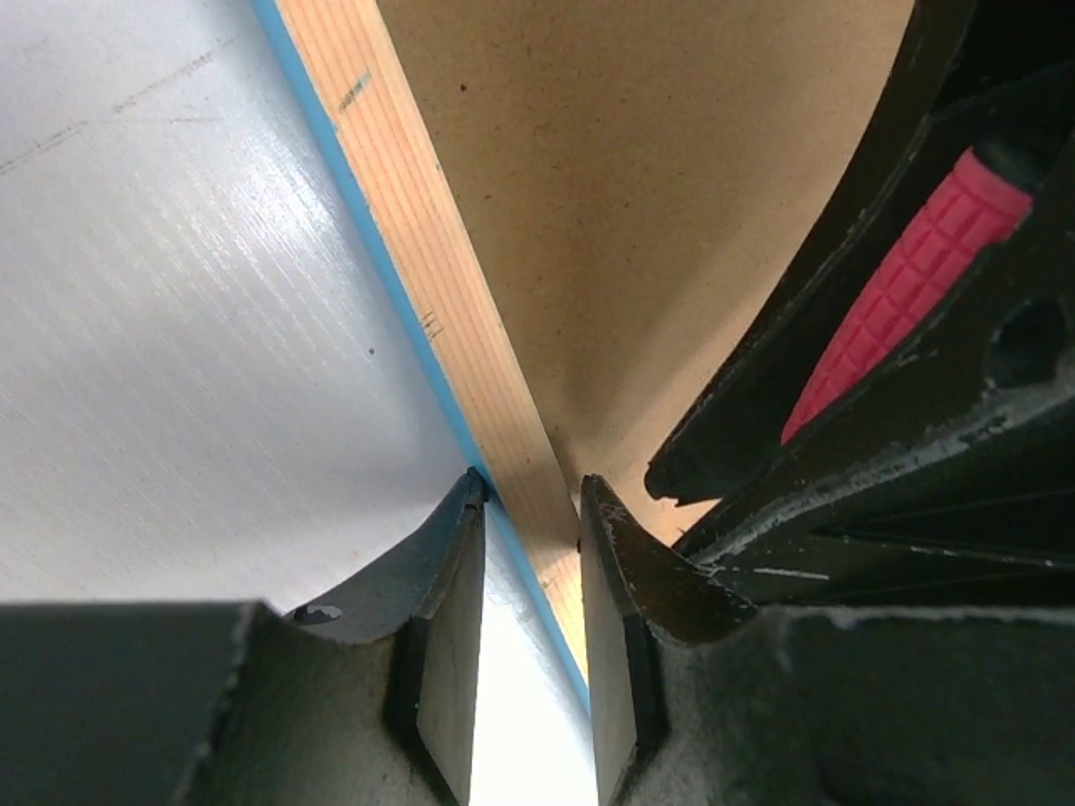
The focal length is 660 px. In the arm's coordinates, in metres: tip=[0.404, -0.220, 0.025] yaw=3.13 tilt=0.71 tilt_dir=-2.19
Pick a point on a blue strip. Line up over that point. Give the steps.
Blue strip: at (277, 37)
Where the gripper would land: (513, 491)
Offset right in the image ≈ -0.040 m
Offset up in the image ≈ 0.088 m
Image right, in the arm's axes = (cos(yaw), sin(yaw)) = (cos(3.13), sin(3.13)) = (-1.000, 0.012)
Image up, in the arm's axes = (-sin(yaw), cos(yaw)) = (-0.012, -1.000)
Move = offset right × image right + offset up × image up = -0.040 × (-1.000, 0.012) + 0.088 × (-0.012, -1.000) = (0.039, -0.088) m
Goal = tip + move = (0.404, -0.220) + (0.039, -0.088) = (0.443, -0.308) m
Length of the move = √(0.039² + (-0.088)²) = 0.096 m
Lined up before the move (within 0.02 m)? 0.096 ≥ 0.02, so no
